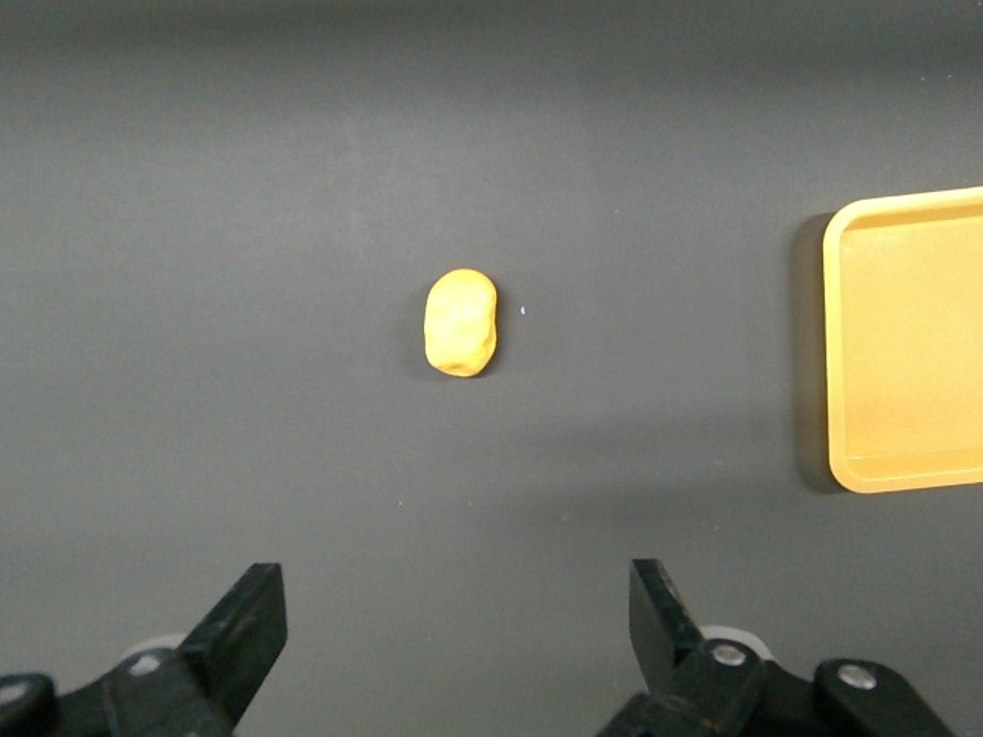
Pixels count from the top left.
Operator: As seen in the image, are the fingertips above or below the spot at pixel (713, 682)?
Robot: Above
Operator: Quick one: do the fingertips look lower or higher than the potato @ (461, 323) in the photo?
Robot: Lower
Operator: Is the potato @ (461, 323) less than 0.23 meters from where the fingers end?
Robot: No
